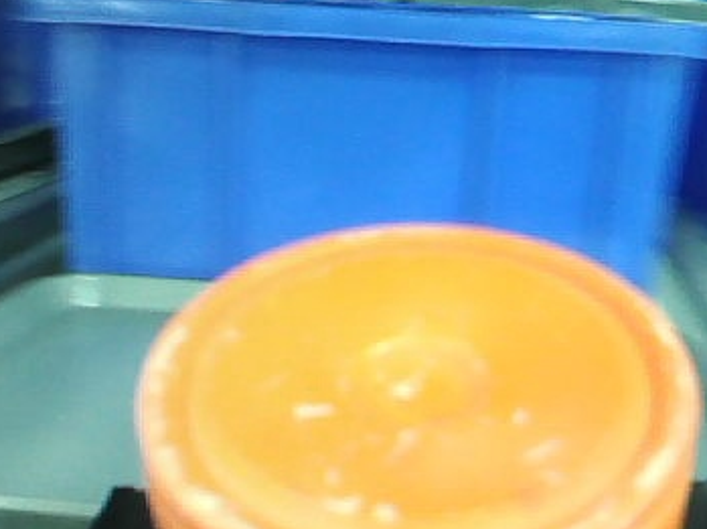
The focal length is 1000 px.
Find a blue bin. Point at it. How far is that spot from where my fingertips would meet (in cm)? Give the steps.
Where the fingertips would meet: pixel (409, 527), depth ~ 12.0 cm
Blue bin: pixel (236, 128), depth ~ 52.2 cm
Ahead = object depth - fingertip depth = 52.2 - 12.0 = 40.2 cm
Right of the fingertips ~ -9.0 cm
Down from the fingertips ~ -10.7 cm
Straight-line distance = sqrt(ahead**2 + right**2 + down**2) = sqrt(40.2**2 + (-9.0)**2 + (-10.7)**2) = 42.6 cm
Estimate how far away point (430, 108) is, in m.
0.511
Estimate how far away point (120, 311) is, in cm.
52.7
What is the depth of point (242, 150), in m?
0.524
